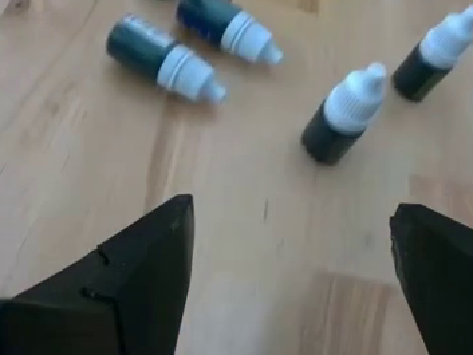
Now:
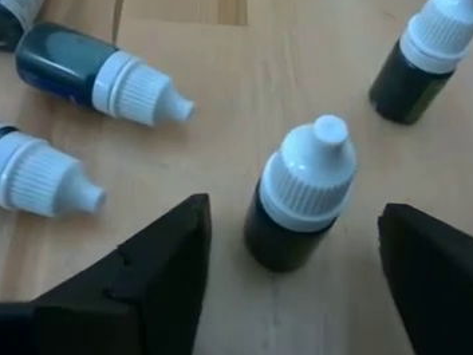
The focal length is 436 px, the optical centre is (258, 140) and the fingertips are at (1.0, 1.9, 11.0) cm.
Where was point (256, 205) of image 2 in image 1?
[319, 115]
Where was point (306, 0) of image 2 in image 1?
[360, 5]
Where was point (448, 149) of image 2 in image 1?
[437, 123]
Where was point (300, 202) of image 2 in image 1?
[349, 112]
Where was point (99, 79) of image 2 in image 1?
[230, 26]
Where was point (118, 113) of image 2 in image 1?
[236, 50]
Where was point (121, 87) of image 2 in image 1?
[242, 34]
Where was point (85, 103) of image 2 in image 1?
[215, 40]
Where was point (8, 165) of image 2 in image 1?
[179, 64]
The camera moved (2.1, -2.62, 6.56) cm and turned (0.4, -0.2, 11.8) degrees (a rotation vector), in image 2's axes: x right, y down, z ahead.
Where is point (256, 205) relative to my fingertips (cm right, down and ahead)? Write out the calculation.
Match in image 1: (319, 115)
Lens distortion: small
With the camera's turn undone = (319, 115) rotated by (-0.4, 0.2, -11.8) degrees = (314, 106)
Shift in y = 106 - 205 = -99 px
Pixels from centre = 106 - 140 = -34 px
Depth = (focal length * move down - pixels from centre * move ahead) / shift = (436 * (-2.62) - (-34) * 6.56) / (-99) = (-1142.32 - (-223.04)) / (-99) = -919.28 / (-99) = 9.3 cm
Right of the camera = (x - centre x) * depth / focal length = (256 - 258) * 9.3 / 436 = 0.0 cm
Down from the camera = (y - centre y) * depth / focal length = (205 - 140) * 9.3 / 436 = 1.4 cm
From the fingertips = (right, down, depth) - fingertips = (0.0, 1.4, 9.3) - (1.0, 1.9, 11.0) = (-1.0, -0.5, -1.7) cm
Between the fingers? maybe
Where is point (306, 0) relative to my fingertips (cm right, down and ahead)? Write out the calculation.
Match in image 1: (360, 5)
Lens distortion: small
With the camera's turn undone = (360, 5) rotated by (-0.4, 0.2, -11.8) degrees = (332, -10)
Shift in x = 332 - 306 = 26 px
Pixels from centre = 332 - 258 = 74 px
Depth = (focal length * move right - pixels from centre * move ahead) / shift = (436 * 2.1 - 74 * 6.56) / 26 = (915.6 - 485.44) / 26 = 430.16 / 26 = 16.5 cm
Right of the camera = (x - centre x) * depth / focal length = (306 - 258) * 16.5 / 436 = 1.8 cm
Down from the camera = (y - centre y) * depth / focal length = (0 - 140) * 16.5 / 436 = -5.3 cm
From the fingertips = (right, down, depth) - fingertips = (1.8, -5.3, 16.5) - (1.0, 1.9, 11.0) = (0.8, -7.2, 5.5) cm
Between the fingers? no
